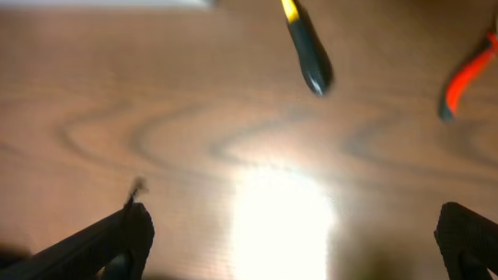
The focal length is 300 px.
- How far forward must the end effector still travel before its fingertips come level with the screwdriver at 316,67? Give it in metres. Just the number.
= 0.195
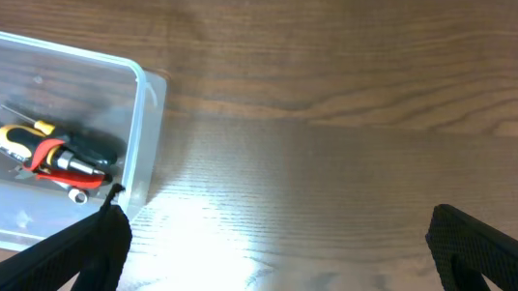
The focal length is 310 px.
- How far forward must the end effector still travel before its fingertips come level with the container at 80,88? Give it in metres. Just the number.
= 0.273
